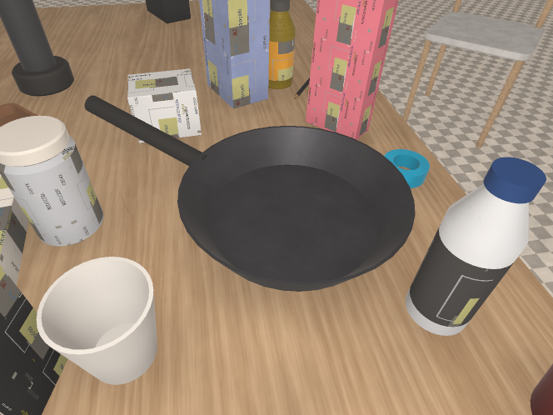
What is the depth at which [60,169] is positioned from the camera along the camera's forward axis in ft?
1.070

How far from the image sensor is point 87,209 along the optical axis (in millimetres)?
371

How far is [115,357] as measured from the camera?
0.803 ft

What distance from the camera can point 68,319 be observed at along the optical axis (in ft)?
0.896

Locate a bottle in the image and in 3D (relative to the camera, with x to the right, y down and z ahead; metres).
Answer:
(281,44), at (0.007, -0.256, 0.593)

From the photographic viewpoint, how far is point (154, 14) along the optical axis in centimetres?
90.2

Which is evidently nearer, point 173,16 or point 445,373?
point 445,373

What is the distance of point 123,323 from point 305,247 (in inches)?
7.28

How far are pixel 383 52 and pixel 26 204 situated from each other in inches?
16.91

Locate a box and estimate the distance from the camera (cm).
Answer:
[349, 52], 46.6 cm

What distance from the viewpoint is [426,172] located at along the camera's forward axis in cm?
46.0

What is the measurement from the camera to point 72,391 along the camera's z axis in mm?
282

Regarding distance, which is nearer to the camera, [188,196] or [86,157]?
[188,196]

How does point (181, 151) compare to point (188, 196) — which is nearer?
point (188, 196)

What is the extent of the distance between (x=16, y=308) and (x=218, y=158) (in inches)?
10.39

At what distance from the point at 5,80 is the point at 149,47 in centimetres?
26.8

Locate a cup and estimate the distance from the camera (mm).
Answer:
(102, 317), 304 mm

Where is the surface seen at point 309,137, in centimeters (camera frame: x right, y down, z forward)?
(4.1, -8.9, 47.7)

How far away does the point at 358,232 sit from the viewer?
0.406 meters

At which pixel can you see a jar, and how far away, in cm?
(47, 178), 32.2 cm

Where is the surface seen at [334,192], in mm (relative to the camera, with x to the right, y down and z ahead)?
(68, -17, 451)
